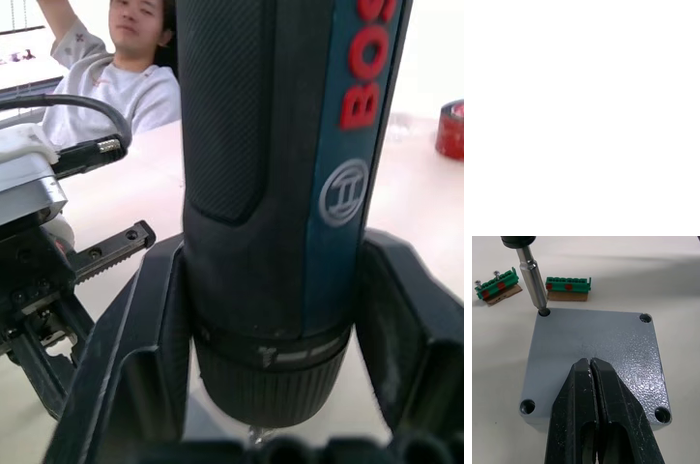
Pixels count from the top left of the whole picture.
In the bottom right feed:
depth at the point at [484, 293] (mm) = 181
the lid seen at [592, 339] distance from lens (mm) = 110
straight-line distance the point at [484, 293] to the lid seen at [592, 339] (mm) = 138
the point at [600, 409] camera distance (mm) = 65
